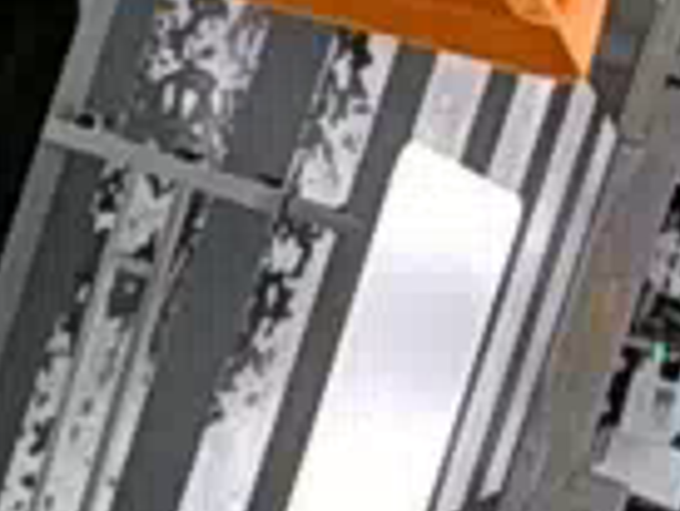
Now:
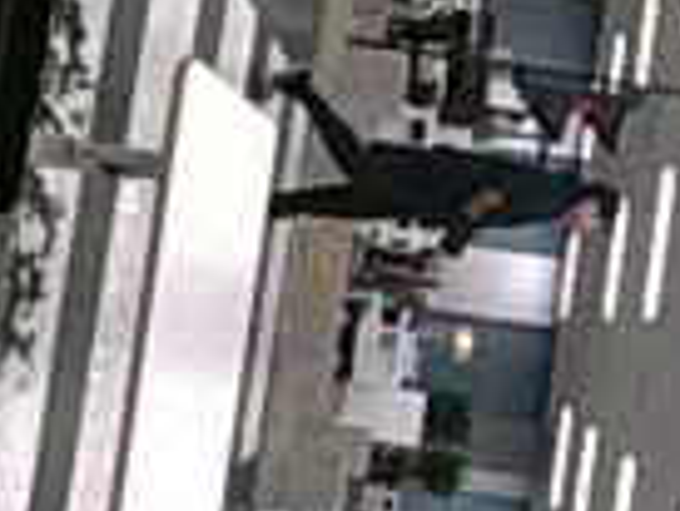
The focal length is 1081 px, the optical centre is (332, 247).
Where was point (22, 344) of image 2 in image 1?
[259, 359]
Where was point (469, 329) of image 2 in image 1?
out of view
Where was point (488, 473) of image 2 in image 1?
out of view
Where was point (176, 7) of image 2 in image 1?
hidden
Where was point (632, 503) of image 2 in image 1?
out of view
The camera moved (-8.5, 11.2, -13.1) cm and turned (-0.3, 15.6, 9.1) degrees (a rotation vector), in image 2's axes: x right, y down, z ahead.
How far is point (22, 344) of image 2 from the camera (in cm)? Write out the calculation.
In image 1: (259, 359)
Lens distortion: small
Without the rotation = (259, 359) rotated by (0.3, -15.6, -9.1) degrees = (-29, 394)
Parallax in x = -29 - 22 = -51 px
Pixels from centre = -29 - 332 = -361 px
Depth = (focal length × move right - pixels from centre × move ahead) / parallax = (1081 × (-8.5) - (-361) × (-13.1)) / (-51) = (-9188.5 - 4729.1) / (-51) = -13917.6 / (-51) = 272.9 cm
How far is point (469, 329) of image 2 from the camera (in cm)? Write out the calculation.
In image 1: out of view, so can't triangulate
Depth by eye ≈ 1188.8 cm
